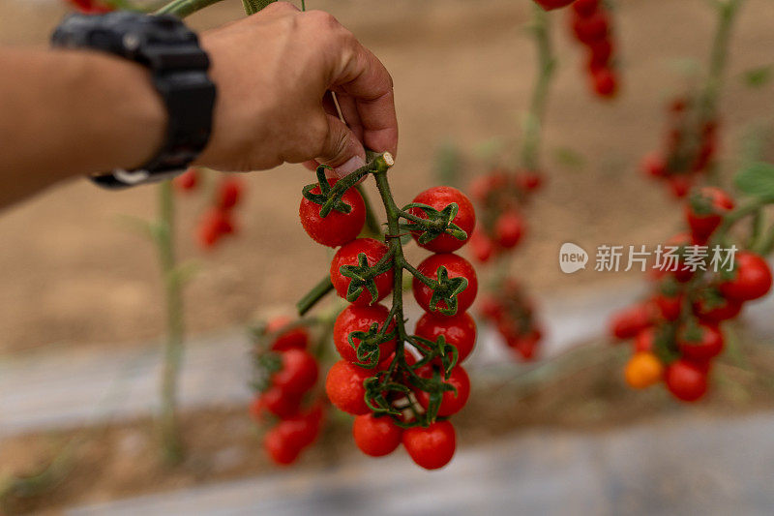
Between the green plant stem seen at column 171, row 324 and the black wristwatch seen at column 167, row 80, the more distant from the lens is the green plant stem.
The true width of the ripe red tomato seen at column 334, row 220 is 1.2 inches.
From one end to the other, the hanging tomato bunch seen at column 377, row 333 is roughly 6.0 inches.
